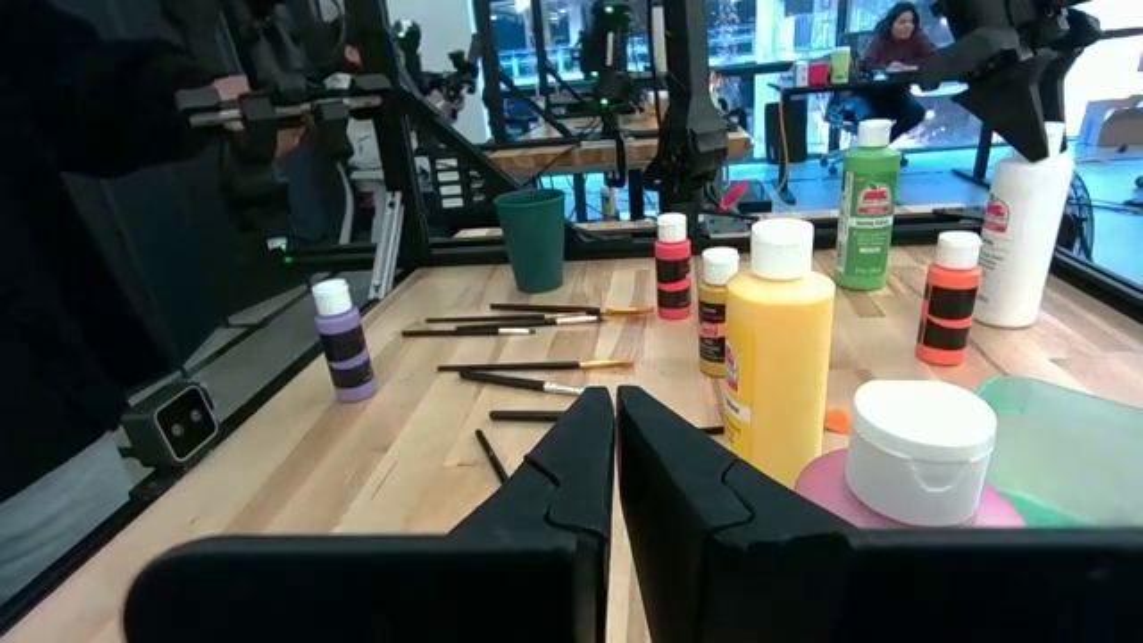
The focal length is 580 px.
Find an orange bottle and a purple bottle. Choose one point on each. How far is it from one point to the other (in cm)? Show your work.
Orange bottle: pixel (954, 270), depth ~ 42.2 cm
Purple bottle: pixel (340, 318), depth ~ 45.7 cm
Gap across the image ~ 46.3 cm
Depth gap = 45.7 - 42.2 = 3.5 cm
Total distance = sqrt(gap across the image**2 + depth gap**2) = sqrt(46.3**2 + 3.5**2) = 46.4 cm
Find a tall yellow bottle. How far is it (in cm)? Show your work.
Position in the image: (779, 295)
Opposite edges: (725, 347), (828, 356)
Apparent span = sqrt((828 - 725)**2 + (356 - 347)**2) = 103 px
Real span ~ 4.7 cm
Depth = focal length * real span / apparent span = 580 * 4.7 / 103 = 26.5 cm
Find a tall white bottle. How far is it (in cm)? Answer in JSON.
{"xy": [1029, 184], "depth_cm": 44.5}
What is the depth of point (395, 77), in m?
0.702
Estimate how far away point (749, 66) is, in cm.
365.6
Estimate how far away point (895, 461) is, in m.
0.120
